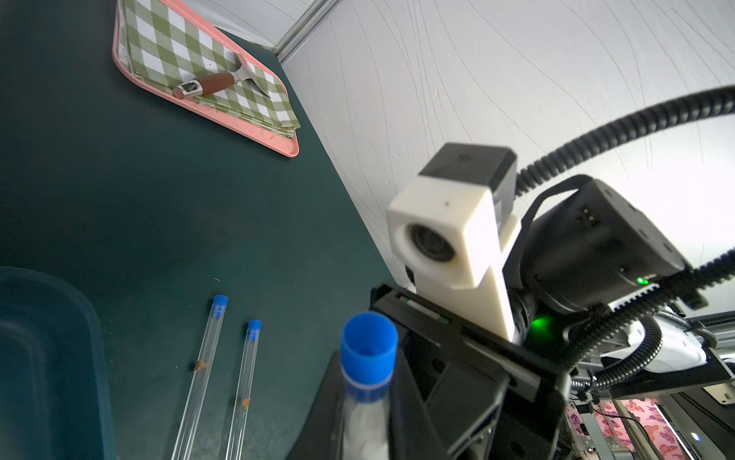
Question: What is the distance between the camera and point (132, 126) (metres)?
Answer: 0.309m

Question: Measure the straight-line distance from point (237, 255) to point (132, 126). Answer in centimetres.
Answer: 18.9cm

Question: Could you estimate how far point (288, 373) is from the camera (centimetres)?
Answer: 34.6cm

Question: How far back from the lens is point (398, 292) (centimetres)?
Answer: 14.7cm

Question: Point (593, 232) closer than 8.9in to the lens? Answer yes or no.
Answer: yes

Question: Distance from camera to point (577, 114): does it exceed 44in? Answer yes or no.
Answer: no

